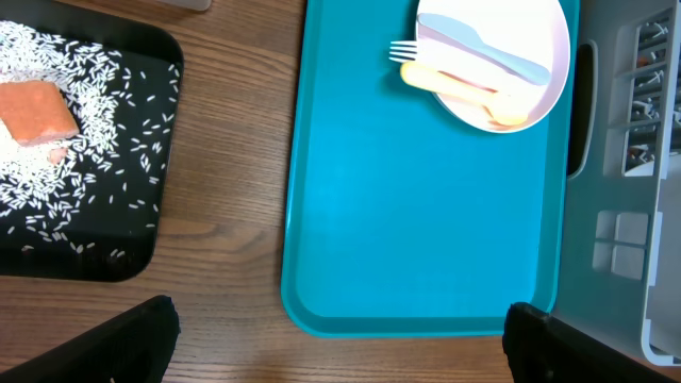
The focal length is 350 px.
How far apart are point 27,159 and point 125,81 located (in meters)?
0.091

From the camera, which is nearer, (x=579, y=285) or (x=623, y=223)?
(x=623, y=223)

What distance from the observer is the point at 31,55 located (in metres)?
0.258

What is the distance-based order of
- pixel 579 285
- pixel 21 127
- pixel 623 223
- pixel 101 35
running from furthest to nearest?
pixel 579 285 → pixel 623 223 → pixel 101 35 → pixel 21 127

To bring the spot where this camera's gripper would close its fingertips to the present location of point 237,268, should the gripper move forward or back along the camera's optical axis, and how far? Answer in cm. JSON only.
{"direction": "forward", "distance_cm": 20.7}

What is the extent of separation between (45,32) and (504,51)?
420 mm

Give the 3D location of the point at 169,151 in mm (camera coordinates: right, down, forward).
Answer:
(-140, -33, 280)

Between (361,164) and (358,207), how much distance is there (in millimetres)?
42

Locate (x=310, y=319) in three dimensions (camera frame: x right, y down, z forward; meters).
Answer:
(-0.029, 0.115, 0.312)

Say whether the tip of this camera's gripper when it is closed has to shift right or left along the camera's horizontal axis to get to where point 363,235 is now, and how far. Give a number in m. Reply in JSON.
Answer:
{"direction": "right", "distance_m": 0.022}

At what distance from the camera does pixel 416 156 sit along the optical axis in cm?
34.8

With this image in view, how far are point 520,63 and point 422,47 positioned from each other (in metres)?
0.120

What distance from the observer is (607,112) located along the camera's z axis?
0.357 metres

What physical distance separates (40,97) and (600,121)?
0.502 m

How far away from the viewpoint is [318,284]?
321 mm

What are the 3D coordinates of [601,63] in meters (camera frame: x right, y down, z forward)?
(0.279, -0.139, 0.367)

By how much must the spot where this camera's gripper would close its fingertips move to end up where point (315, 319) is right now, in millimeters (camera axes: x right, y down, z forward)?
(-23, 82, 220)

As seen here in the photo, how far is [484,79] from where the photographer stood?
365 mm

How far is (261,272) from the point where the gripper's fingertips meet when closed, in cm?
22.8

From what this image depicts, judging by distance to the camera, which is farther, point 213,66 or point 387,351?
point 387,351

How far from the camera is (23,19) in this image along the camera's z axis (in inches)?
9.89

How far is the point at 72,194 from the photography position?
10.47 inches

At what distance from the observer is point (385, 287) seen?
33.9 centimetres

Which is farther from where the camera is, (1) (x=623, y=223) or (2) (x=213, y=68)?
(1) (x=623, y=223)

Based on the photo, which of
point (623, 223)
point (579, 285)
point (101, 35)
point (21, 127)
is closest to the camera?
point (21, 127)

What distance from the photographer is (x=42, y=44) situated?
26.0 cm

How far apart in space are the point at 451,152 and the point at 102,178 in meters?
0.318
